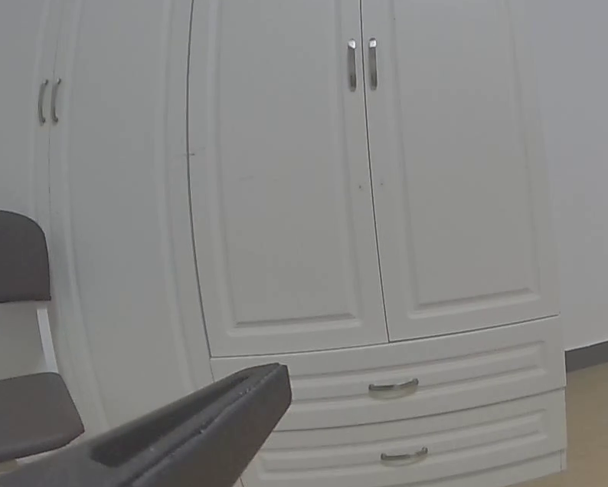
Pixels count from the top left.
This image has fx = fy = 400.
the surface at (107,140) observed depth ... 94.0 cm.
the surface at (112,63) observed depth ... 92.2 cm.
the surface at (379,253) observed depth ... 84.3 cm.
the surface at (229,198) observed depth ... 89.3 cm.
